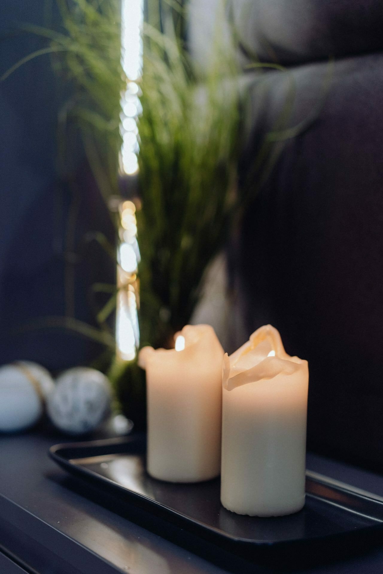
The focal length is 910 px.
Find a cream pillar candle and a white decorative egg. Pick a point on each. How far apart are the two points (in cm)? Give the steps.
Cream pillar candle: pixel (264, 428), depth ~ 66.1 cm
White decorative egg: pixel (79, 401), depth ~ 88.3 cm
Offset across the image ~ 16.1 cm
Depth offset = 88.3 - 66.1 = 22.2 cm
Distance = sqrt(offset across the image**2 + depth offset**2) = sqrt(16.1**2 + 22.2**2) = 27.4 cm
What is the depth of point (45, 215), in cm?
100.0
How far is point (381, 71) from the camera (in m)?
0.785
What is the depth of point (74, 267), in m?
1.024
